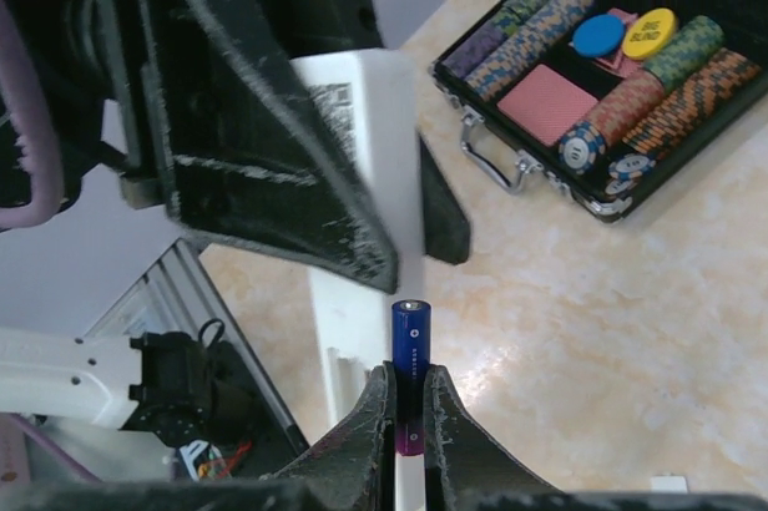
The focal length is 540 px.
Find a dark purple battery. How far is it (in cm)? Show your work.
Position in the image: (412, 312)
Edges: (411, 300), (411, 455)
Apparent size = 455 − 300 = 155 px
Real size ≈ 4.1 cm
Depth = focal length × real size ÷ apparent size = 540 × 4.1 ÷ 155 = 14.3 cm
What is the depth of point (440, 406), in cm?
11.0
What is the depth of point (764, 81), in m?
0.441
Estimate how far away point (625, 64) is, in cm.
52.4
